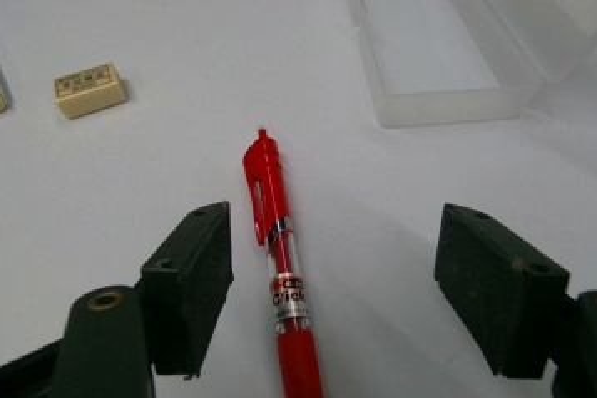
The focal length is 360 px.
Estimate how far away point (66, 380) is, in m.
0.049
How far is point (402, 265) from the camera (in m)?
0.135
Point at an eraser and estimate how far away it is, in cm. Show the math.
Location: (89, 91)
Opposite edges: (56, 101), (119, 81)
Size in the image = sqrt((119 - 56)^2 + (101 - 81)^2) = 66 px
Actual size: about 3.3 cm
Depth = focal length * actual size / size in the image = 360 * 3.3 / 66 = 18.0 cm
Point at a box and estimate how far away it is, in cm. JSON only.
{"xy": [460, 56], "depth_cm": 20.4}
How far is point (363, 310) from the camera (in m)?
0.126
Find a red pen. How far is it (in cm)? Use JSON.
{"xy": [261, 161], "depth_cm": 15.5}
